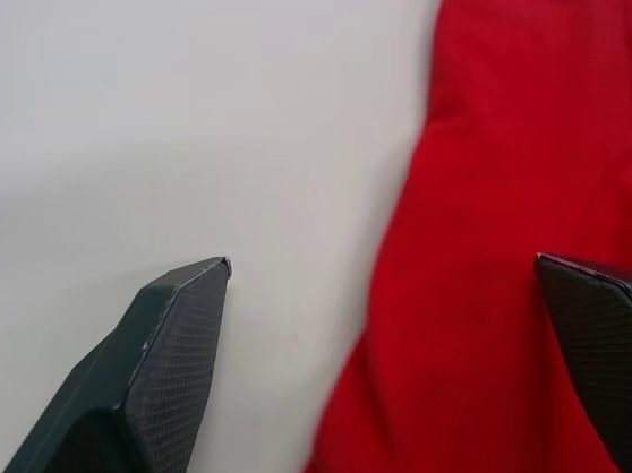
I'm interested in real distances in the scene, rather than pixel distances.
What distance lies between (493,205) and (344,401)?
0.058 metres

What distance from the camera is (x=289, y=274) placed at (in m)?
0.109

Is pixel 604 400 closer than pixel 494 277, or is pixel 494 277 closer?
pixel 604 400

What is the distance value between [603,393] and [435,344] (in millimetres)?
30

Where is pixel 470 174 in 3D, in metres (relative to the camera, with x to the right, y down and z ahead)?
(0.039, -0.016, 0.111)

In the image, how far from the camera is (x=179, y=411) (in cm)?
7.0

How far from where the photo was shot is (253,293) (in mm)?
106

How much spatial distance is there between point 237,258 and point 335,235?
0.084 ft

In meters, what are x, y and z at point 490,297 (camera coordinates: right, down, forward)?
(0.039, 0.013, 0.097)

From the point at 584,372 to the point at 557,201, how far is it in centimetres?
5.0

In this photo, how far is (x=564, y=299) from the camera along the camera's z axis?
8.3 cm

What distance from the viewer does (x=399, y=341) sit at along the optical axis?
90 mm

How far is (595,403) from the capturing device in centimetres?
7.4

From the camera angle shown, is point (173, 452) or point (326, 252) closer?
point (173, 452)

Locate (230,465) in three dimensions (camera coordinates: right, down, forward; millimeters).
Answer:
(-17, 46, 91)

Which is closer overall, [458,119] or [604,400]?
[604,400]

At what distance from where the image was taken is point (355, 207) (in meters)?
0.122

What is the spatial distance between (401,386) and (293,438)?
0.027 meters

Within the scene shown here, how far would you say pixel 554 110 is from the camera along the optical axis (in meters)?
0.125

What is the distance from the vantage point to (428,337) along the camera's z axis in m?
0.091

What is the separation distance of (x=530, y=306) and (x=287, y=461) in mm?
63
